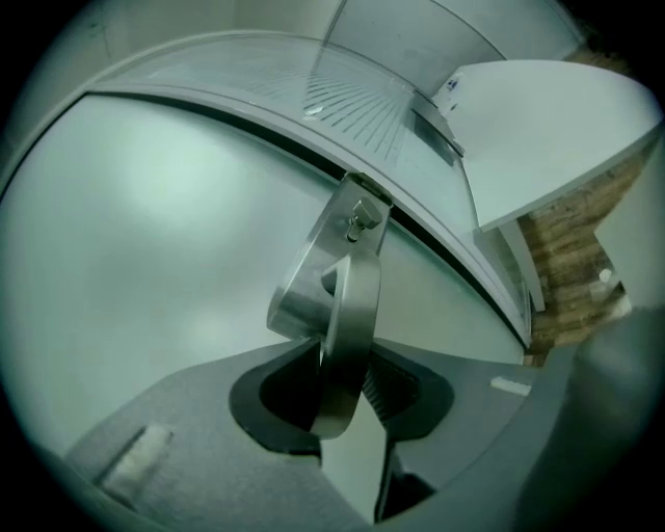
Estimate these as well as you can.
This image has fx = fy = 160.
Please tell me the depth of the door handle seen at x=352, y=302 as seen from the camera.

about 8.9 cm

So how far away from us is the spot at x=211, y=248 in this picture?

about 11.0 cm

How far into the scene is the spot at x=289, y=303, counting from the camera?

about 11.8 cm

